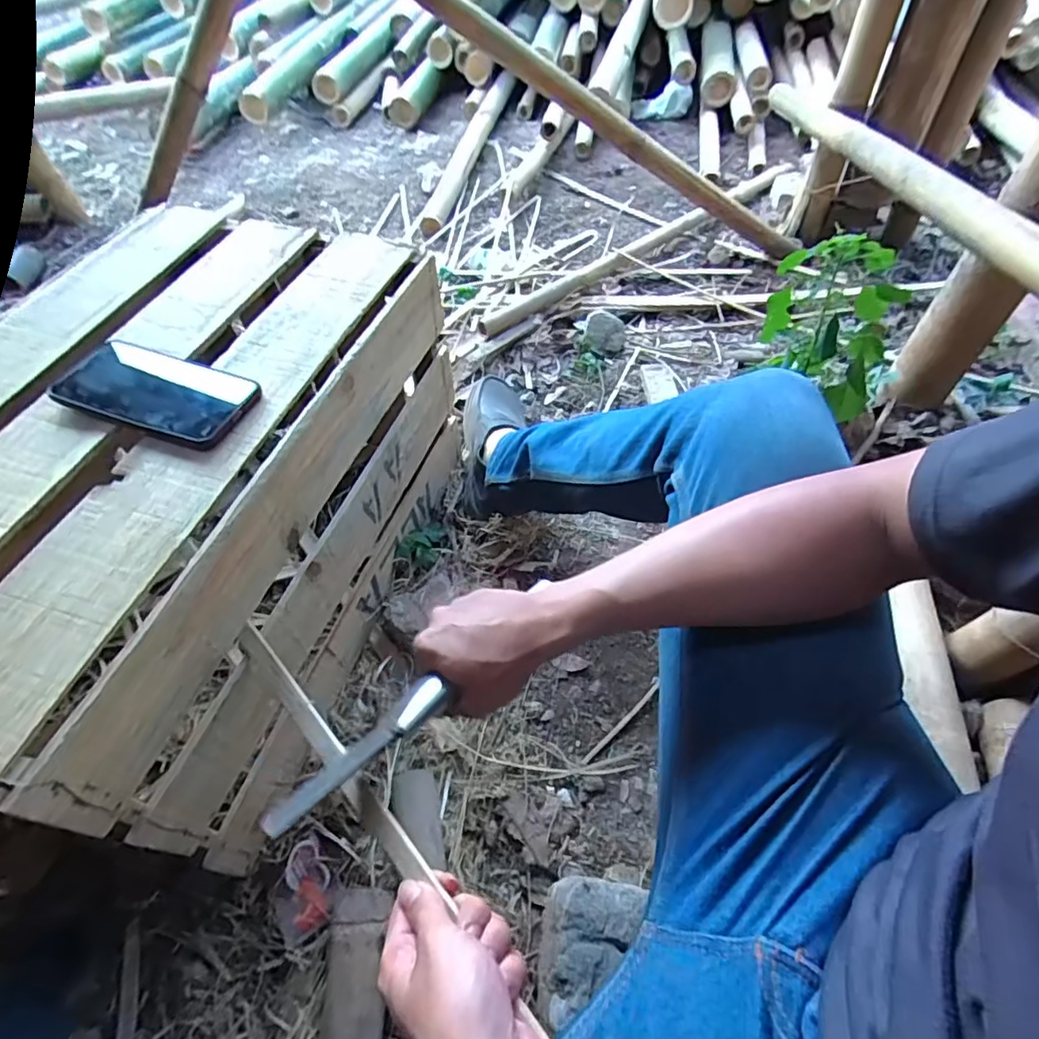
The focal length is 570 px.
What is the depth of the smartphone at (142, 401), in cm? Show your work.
Opposite edges: (49, 395), (261, 391)
Actual size across the line of sight ≈ 17.6 cm
Size in pixels = √((261 − 49)² + (395 − 391)²) = 212 px
Distance = focal length × actual size / size in pixels = 570 × 17.6 / 212 = 47.3 cm
